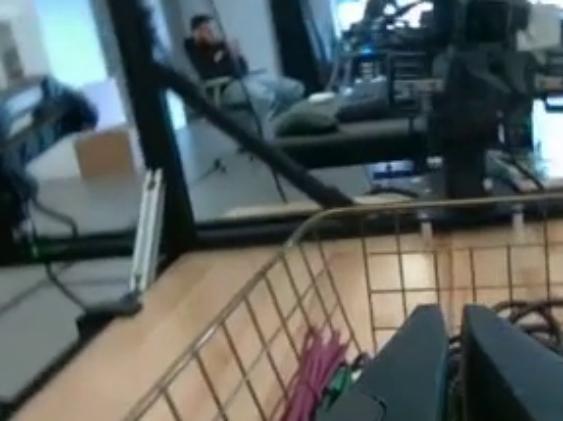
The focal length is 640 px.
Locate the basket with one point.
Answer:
(461, 212)

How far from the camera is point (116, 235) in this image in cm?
90.7

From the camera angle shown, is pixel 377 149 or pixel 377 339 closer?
pixel 377 339

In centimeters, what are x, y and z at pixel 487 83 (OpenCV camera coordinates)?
(17.8, -11.1, 53.1)

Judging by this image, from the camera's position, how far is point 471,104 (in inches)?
21.57

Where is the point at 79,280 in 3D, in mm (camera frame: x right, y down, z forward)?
(-237, 86, 822)

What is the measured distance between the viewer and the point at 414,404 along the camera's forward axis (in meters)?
0.067

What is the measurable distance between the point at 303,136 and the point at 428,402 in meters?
1.107

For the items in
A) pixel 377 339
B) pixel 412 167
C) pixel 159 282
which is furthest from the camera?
pixel 412 167

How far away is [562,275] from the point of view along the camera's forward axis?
0.567 meters

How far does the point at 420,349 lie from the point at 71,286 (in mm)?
780

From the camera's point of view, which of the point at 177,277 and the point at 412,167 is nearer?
the point at 177,277

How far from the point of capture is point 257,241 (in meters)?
0.830

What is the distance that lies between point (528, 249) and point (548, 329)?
17.5 cm

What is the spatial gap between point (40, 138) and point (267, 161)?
1.093 feet

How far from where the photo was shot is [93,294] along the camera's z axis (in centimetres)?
76.0

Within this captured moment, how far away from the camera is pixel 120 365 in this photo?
584 mm

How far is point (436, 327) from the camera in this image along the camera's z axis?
0.299ft
